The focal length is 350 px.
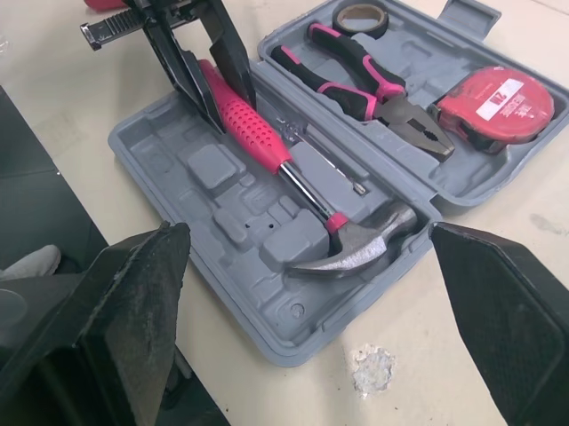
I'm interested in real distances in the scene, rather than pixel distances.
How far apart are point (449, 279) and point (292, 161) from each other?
13.4cm

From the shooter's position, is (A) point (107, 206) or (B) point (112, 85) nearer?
(A) point (107, 206)

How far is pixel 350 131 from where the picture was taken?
0.22m

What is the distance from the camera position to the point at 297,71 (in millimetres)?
250

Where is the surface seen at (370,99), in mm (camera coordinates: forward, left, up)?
(227, -55, 75)

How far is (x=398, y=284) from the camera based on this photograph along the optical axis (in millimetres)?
194

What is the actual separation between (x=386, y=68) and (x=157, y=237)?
0.725 feet

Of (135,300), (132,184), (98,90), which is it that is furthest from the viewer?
(98,90)

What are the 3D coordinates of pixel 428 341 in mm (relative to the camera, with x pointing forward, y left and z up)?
(179, -73, -65)

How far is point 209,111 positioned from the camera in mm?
217

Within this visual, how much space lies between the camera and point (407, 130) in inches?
8.52

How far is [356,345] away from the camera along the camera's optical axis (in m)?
0.18

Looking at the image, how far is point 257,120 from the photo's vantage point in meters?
0.22

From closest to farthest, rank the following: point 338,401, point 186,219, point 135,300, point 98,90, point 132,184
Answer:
point 135,300, point 338,401, point 186,219, point 132,184, point 98,90

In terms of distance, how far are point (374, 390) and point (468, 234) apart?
0.390ft

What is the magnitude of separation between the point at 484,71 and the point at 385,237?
14.2 cm

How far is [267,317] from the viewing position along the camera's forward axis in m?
0.18

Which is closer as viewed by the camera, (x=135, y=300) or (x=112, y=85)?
(x=135, y=300)

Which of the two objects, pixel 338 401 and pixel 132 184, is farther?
pixel 132 184

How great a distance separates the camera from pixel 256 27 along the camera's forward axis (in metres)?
0.30

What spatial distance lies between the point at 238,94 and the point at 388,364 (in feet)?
0.61

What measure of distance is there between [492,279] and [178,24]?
219 millimetres

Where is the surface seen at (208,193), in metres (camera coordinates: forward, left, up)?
(0.208, 0.045, 0.013)
